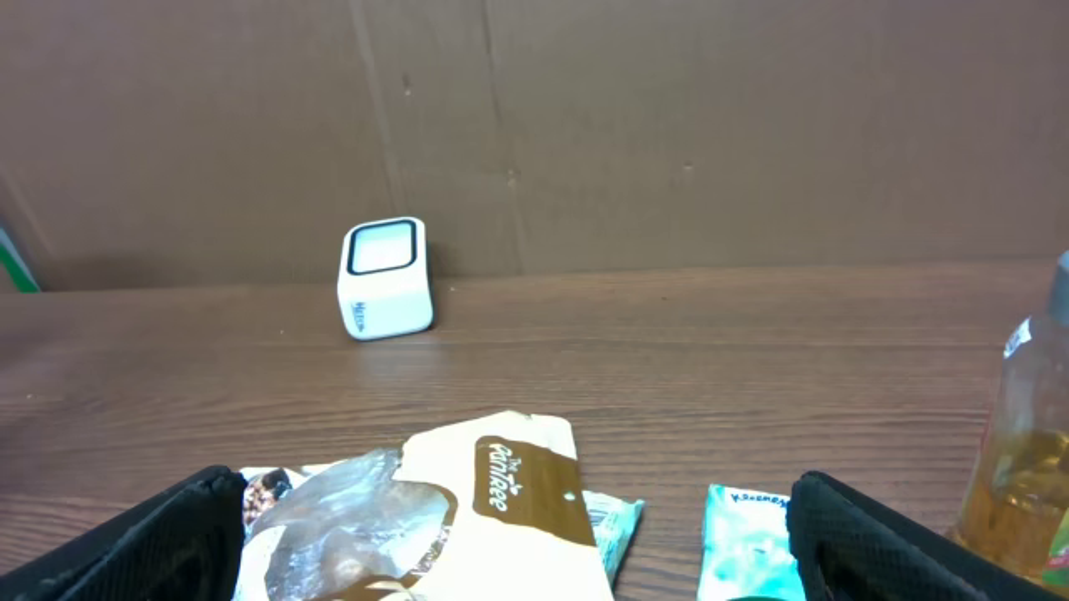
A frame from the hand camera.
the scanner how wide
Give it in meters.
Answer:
about 0.091 m
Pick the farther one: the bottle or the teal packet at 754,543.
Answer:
the teal packet
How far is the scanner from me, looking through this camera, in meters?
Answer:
about 0.535 m
